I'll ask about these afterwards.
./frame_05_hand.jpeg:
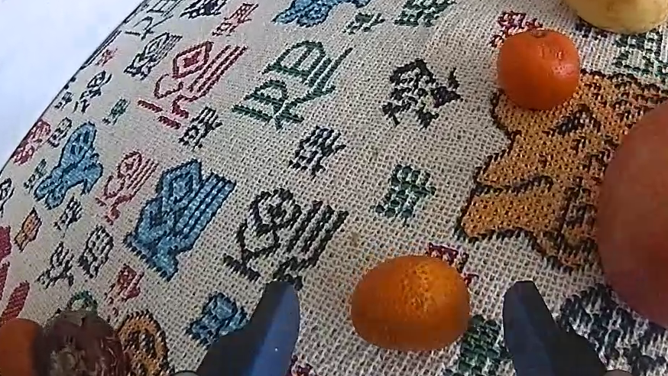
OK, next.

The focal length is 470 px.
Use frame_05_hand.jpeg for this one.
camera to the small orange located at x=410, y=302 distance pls 11.3 cm
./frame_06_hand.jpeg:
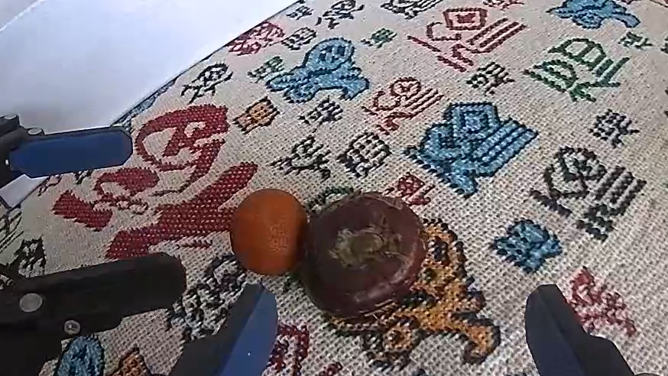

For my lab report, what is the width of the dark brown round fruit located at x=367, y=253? 4.6 cm
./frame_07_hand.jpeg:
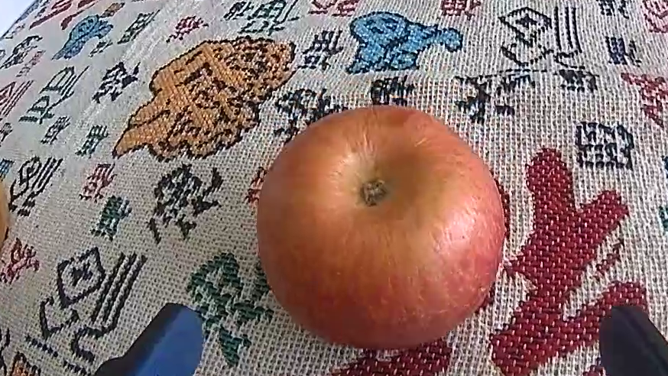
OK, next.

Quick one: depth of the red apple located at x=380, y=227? 10.4 cm
